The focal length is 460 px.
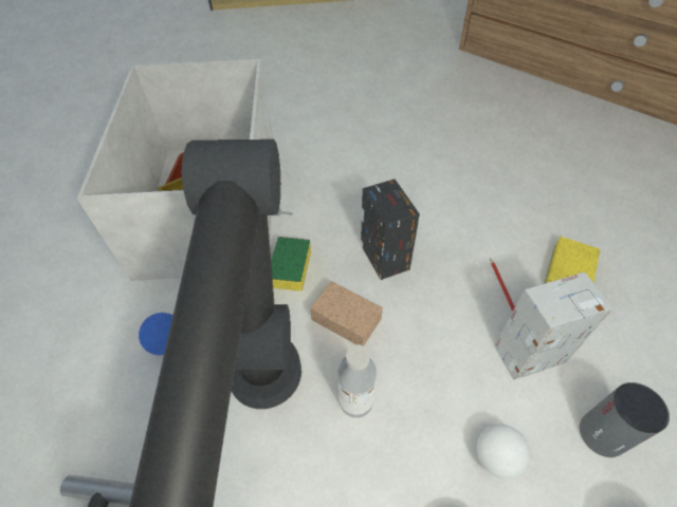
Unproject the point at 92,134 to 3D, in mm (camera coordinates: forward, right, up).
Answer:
(1149, -614, 297)

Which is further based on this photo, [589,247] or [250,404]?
[589,247]

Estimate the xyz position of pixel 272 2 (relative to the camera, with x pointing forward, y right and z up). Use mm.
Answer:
(1558, -224, 851)

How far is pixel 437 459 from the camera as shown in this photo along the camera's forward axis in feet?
2.183

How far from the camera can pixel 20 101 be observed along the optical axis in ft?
4.079

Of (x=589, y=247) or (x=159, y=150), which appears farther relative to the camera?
(x=159, y=150)

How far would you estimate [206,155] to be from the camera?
51.6 centimetres

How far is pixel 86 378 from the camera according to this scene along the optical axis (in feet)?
2.468

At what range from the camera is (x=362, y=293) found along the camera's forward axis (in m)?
0.844

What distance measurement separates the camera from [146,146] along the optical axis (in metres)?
0.970

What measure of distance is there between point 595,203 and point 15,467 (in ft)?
3.727

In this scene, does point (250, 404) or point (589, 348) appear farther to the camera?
point (589, 348)

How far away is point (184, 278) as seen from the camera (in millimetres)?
470

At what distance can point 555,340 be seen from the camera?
0.648 m

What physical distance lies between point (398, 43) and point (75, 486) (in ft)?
4.391

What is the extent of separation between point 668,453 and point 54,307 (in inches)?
40.37

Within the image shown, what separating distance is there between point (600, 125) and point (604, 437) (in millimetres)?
812
